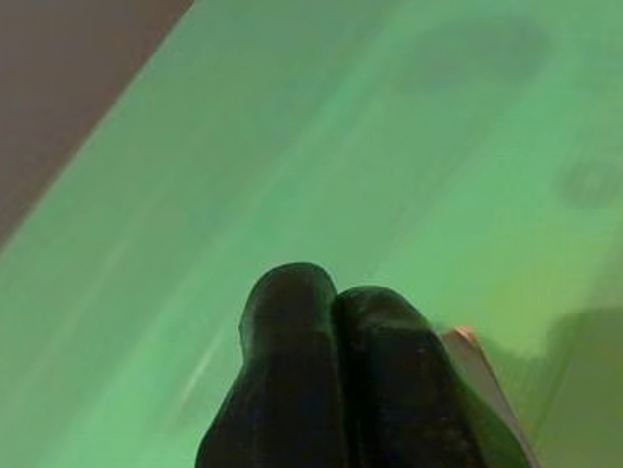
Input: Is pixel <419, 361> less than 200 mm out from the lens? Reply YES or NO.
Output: YES
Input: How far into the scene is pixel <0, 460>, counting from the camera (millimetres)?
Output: about 231 mm
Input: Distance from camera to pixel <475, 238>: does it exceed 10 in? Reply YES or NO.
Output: NO
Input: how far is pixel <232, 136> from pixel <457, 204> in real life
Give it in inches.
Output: about 4.5 in
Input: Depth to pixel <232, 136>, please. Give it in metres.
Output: about 0.292 m
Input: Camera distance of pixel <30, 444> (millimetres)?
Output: about 231 mm
